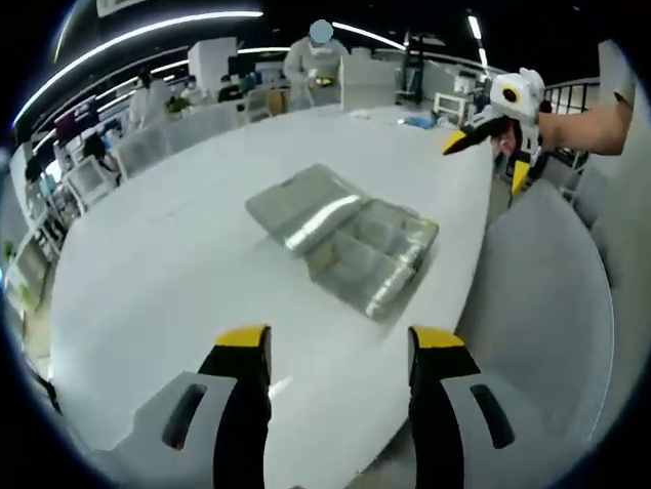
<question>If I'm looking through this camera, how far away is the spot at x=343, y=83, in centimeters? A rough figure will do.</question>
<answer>96cm.</answer>
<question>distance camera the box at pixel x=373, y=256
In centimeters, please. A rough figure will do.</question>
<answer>25cm.</answer>
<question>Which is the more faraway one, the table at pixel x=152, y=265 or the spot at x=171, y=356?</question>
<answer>The table at pixel x=152, y=265.</answer>
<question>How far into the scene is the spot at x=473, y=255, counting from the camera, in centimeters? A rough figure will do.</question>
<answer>30cm.</answer>
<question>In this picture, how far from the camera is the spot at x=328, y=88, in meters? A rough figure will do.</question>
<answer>1.34m.</answer>
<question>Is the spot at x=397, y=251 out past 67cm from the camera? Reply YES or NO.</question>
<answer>NO.</answer>
